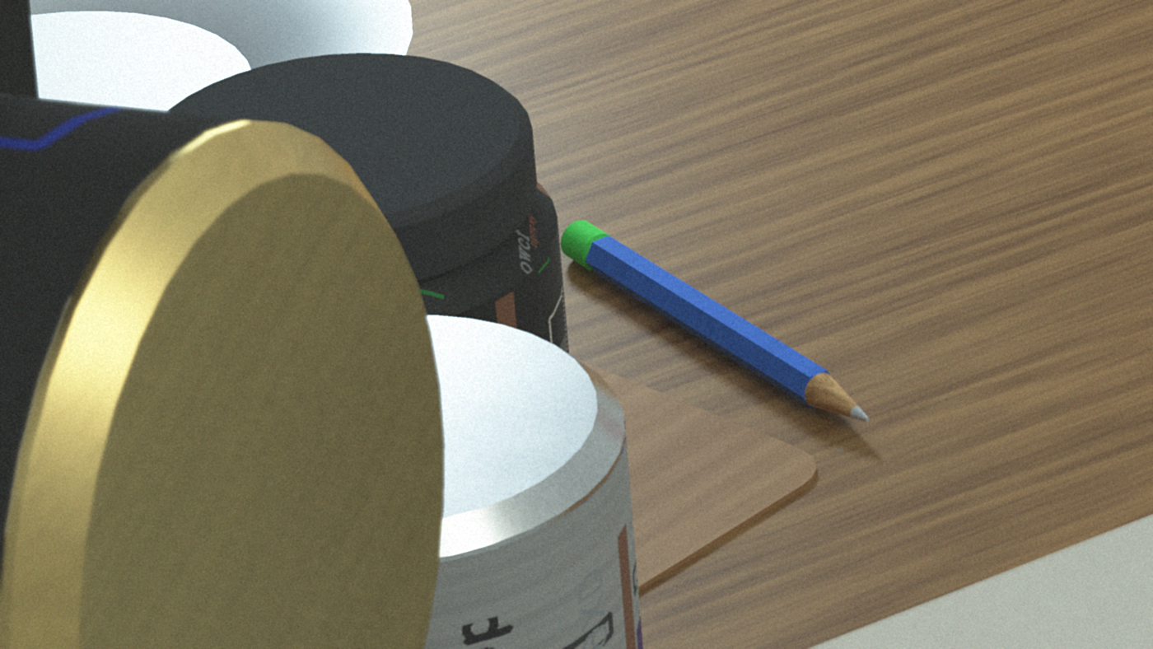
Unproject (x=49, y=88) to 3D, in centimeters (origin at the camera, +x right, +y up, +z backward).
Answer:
(-11.8, 5.3, -114.7)

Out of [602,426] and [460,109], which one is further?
[460,109]

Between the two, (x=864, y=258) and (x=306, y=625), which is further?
(x=864, y=258)

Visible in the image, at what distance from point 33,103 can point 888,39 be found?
2.359 feet

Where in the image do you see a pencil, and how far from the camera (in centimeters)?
(707, 319), 102.5 centimeters

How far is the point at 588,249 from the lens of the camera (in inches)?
41.62

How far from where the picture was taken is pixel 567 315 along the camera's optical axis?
104.6 cm

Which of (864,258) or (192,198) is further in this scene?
(864,258)

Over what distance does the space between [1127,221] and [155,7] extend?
0.246 metres

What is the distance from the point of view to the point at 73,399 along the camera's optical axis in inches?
16.07

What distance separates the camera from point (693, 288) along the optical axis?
3.397 feet

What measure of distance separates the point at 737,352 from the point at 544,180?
0.098m

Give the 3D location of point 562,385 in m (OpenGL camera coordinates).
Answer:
(-0.002, -0.010, -0.795)

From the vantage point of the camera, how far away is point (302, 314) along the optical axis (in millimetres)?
438

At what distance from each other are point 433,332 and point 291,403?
37.6 cm

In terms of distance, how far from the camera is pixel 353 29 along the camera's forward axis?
1.141 m

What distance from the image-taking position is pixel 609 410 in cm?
79.0

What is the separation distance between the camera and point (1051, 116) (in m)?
1.109
